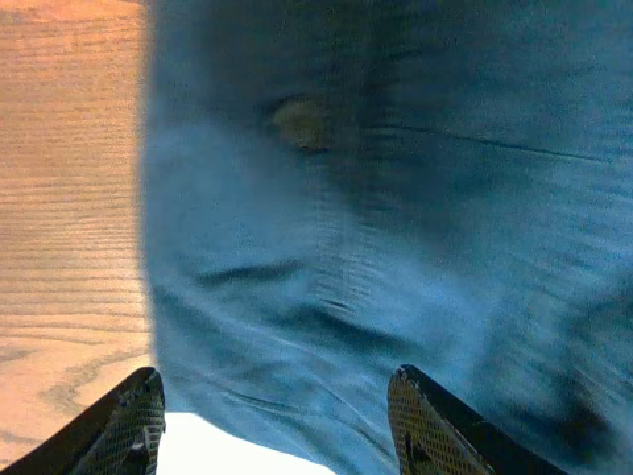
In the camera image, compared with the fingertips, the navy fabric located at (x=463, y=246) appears higher.
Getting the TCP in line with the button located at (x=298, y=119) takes 1.1 cm right and 2.9 cm up.
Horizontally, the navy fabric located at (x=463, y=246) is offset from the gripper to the right.
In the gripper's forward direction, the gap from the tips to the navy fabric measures 14.1 cm.
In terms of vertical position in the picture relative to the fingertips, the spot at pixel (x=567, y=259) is further up.
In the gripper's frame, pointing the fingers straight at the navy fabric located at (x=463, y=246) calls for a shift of 10.4 cm right and 3.6 cm down.
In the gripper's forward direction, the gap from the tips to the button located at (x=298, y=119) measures 16.0 cm.
